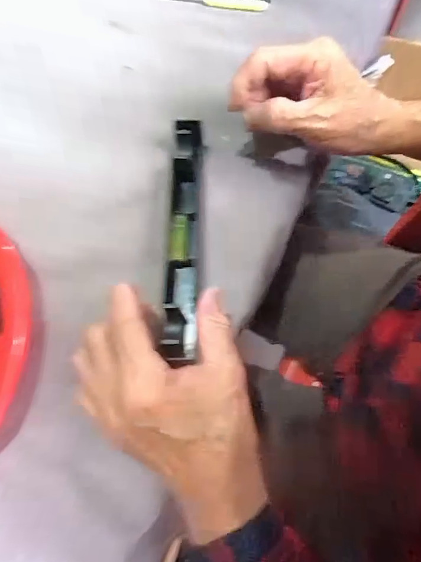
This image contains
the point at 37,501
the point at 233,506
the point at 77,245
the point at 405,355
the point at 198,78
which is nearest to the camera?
the point at 233,506

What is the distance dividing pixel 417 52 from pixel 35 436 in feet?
3.411

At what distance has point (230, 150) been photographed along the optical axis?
0.338m

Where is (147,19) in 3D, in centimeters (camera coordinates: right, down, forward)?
(-6.4, -27.1, 39.5)

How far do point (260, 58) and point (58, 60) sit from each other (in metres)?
0.236

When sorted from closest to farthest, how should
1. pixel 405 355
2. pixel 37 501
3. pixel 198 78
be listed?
pixel 37 501
pixel 405 355
pixel 198 78

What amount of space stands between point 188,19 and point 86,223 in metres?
0.251

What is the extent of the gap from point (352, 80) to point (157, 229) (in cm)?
18.2

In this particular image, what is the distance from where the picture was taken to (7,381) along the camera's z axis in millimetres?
273

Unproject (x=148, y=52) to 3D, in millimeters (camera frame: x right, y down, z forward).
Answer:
(-61, -228, 380)

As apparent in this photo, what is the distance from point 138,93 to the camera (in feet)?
1.200

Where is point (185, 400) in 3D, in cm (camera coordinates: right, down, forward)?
(-1.3, 6.2, 19.9)

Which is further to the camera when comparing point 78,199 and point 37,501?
point 78,199

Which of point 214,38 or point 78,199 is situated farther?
point 214,38

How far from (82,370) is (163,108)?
25.4 centimetres

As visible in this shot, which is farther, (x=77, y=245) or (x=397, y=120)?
(x=77, y=245)

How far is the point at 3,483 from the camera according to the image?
9.92 inches

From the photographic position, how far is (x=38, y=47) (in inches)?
15.78

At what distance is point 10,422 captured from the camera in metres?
0.261

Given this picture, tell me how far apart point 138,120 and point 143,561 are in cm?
34.8

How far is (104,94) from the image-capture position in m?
0.365

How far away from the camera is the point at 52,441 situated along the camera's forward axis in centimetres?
25.9

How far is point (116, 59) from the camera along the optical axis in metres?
0.380
